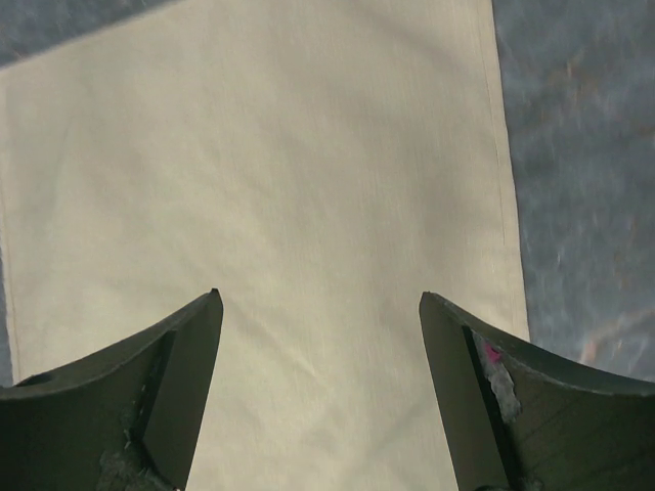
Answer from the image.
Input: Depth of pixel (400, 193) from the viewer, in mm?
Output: Pixel (400, 193) sits about 290 millimeters away.
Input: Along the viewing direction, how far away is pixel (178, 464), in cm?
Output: The camera is 10.6 centimeters from pixel (178, 464).
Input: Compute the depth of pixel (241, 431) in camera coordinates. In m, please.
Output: Somewhere near 0.334 meters.
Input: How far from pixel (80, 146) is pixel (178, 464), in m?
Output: Roughly 0.367 meters.
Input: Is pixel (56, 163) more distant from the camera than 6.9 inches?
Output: Yep
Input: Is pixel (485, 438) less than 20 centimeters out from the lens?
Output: Yep
